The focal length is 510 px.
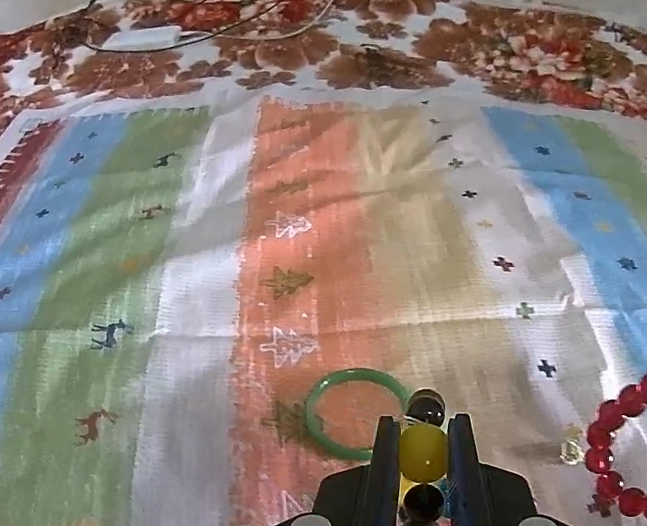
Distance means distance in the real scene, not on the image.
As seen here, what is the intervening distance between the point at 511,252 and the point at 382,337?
161 millimetres

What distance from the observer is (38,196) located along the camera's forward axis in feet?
1.701

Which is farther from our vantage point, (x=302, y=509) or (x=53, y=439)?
(x=53, y=439)

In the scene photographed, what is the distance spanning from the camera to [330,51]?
0.797 m

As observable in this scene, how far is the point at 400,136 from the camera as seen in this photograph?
1.987 feet

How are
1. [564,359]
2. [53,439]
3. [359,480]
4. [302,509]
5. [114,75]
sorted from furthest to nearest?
[114,75] > [564,359] > [53,439] > [302,509] > [359,480]

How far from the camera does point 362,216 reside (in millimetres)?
489

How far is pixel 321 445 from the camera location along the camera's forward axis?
31.0 cm

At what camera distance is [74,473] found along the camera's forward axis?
0.285m

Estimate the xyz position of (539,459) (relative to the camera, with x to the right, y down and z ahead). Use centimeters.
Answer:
(14.0, 13.0, 29.6)

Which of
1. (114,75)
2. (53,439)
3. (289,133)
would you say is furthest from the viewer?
(114,75)

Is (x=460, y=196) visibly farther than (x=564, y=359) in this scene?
Yes

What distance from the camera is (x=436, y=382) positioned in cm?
34.7

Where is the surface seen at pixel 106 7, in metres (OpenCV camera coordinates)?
(-0.467, -0.523, 0.884)

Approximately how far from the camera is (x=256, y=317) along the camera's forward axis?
39.3 cm

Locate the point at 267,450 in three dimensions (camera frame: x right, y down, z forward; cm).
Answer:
(-3.9, 11.6, 30.5)

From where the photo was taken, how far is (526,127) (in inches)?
25.86

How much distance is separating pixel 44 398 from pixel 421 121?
536 mm

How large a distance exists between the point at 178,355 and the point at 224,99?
1.417 ft

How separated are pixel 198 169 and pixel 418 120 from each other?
0.290m

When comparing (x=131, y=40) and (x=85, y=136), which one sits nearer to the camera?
(x=85, y=136)

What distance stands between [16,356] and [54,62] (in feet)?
2.159

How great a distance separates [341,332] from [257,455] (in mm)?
119
